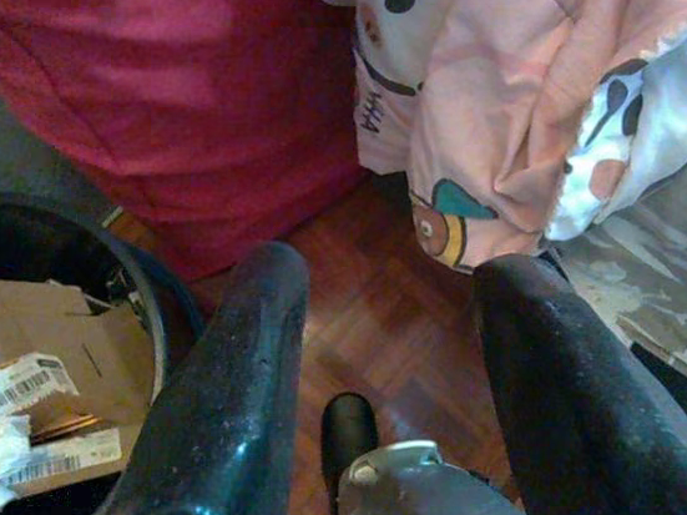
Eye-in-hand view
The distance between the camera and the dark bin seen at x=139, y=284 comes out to 0.387 meters.
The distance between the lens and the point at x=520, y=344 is 0.080 meters.
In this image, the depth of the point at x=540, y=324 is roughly 0.074 meters.
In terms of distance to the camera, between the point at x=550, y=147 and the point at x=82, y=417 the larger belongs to the point at x=82, y=417.
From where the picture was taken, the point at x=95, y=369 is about 0.464 meters away.
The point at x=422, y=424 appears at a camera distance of 0.627 meters.
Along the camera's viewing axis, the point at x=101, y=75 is 0.314 meters out.
